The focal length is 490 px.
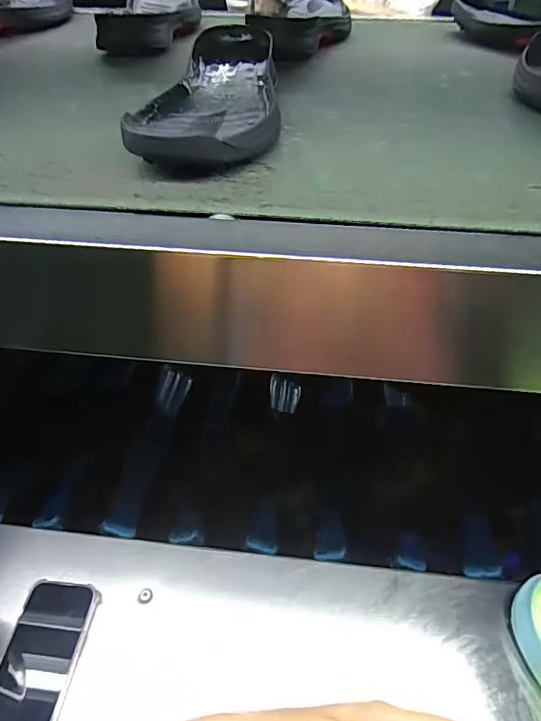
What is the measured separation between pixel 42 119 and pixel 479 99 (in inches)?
17.71

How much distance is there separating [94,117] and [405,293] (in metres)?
0.38

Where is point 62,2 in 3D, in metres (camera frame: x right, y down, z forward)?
(-0.359, -0.619, 0.851)

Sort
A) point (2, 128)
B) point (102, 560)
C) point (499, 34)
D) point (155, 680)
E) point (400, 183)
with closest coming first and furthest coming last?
1. point (400, 183)
2. point (2, 128)
3. point (155, 680)
4. point (102, 560)
5. point (499, 34)

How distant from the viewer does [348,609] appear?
55.1 centimetres

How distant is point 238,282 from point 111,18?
41.6cm

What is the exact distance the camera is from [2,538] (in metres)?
0.60

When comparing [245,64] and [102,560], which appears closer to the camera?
[245,64]

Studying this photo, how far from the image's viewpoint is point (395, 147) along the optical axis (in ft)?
1.38

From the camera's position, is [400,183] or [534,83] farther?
[534,83]

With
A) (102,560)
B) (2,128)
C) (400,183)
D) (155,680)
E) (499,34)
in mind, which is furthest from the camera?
(499,34)

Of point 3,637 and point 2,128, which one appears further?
point 3,637

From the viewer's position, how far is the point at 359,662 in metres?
0.52

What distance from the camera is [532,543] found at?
65.0 centimetres

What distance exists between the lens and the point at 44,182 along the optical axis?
1.226 feet

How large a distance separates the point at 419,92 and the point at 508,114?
0.349 feet

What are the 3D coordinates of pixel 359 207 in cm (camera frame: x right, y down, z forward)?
(6.2, -10.6, 34.2)

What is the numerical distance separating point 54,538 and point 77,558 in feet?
0.14

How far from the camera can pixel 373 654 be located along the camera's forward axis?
52.7 cm

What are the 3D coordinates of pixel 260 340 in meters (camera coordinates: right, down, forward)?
(-0.013, -0.025, 0.600)

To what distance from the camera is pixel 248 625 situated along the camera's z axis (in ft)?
1.80

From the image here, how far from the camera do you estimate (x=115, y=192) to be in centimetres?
35.6

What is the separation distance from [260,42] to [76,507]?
67.3cm
